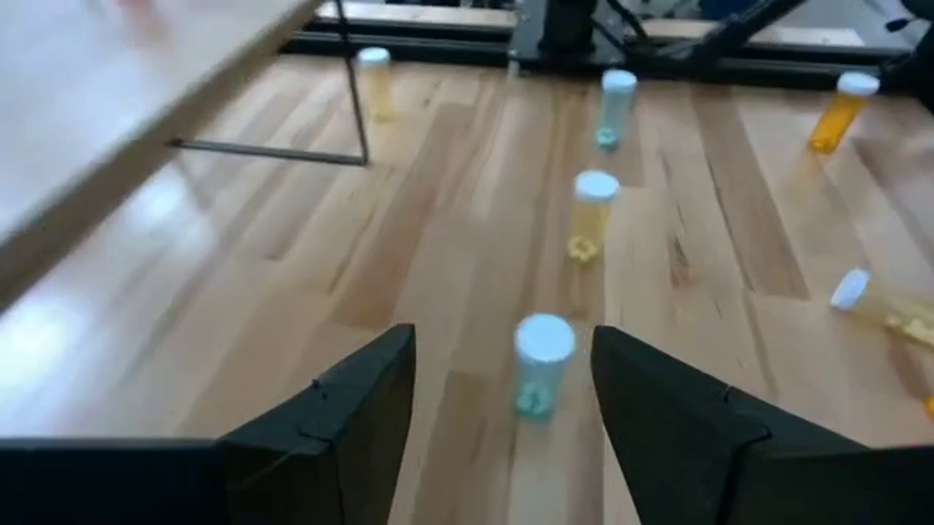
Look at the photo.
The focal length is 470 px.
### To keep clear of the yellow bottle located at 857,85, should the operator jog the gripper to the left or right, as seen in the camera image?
left

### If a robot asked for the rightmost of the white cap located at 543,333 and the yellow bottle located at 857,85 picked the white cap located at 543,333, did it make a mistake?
yes

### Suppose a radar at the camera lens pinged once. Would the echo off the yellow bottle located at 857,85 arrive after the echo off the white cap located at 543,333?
yes

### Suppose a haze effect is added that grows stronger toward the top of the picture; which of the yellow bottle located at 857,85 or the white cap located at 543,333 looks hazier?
the yellow bottle

